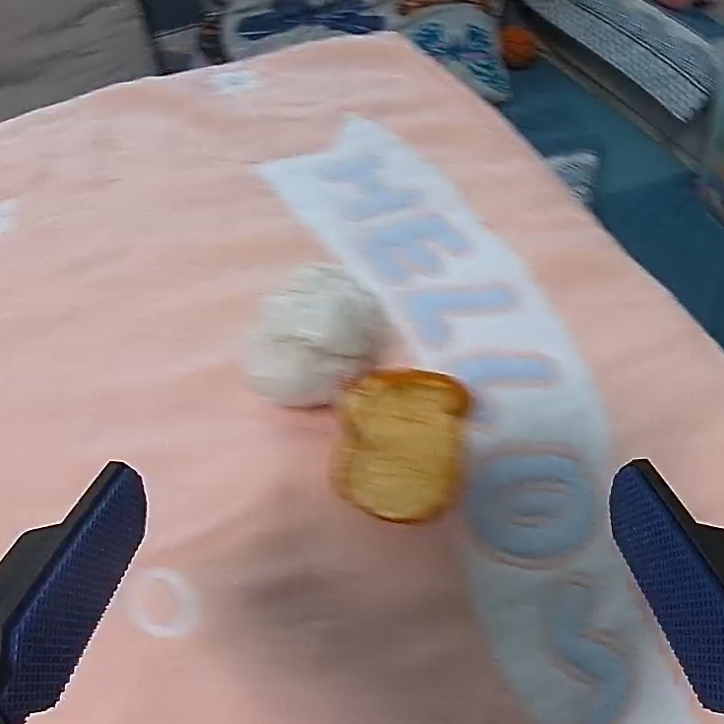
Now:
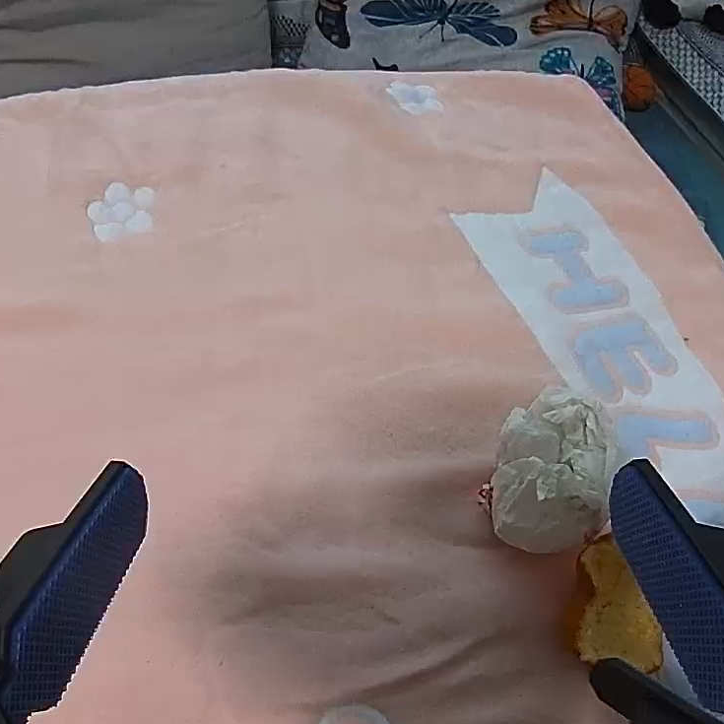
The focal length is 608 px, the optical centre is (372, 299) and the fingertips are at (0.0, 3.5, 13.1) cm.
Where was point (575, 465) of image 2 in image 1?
[308, 316]
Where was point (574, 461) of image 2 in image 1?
[307, 313]
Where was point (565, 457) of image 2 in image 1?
[299, 311]
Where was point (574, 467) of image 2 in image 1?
[306, 317]
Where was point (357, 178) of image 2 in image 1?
[174, 153]
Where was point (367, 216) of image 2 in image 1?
[181, 180]
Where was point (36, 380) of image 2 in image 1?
out of view
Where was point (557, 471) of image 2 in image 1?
[289, 322]
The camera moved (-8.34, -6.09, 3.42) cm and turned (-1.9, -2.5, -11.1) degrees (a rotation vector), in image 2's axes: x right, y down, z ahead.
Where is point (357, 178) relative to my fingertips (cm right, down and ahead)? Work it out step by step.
Match in image 1: (174, 153)
Lens distortion: too large to triangulate
Estimated depth ≈ 34.4 cm
Right of the camera = (x − centre x) × depth / focal length = (357 − 372) × 34.4 / 608 = -0.8 cm
Down from the camera = (y − centre y) × depth / focal length = (178 − 299) × 34.4 / 608 = -6.8 cm
Offset = (right, down, depth) − fingertips = (-0.8, -6.8, 34.4) − (0.0, 3.5, 13.1) = (-0.8, -10.3, 21.3) cm
Between the fingers? no
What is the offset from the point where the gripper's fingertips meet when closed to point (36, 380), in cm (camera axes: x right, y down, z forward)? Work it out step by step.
Match in image 1: out of view, so can't triangulate
Estimated depth ≈ 23.7 cm
Right of the camera ≈ -14.8 cm
Down from the camera ≈ 3.6 cm
Offset = (right, down, depth) − fingertips = (-14.8, 3.6, 23.7) − (0.0, 3.5, 13.1) = (-14.8, 0.1, 10.6) cm
Between the fingers? no
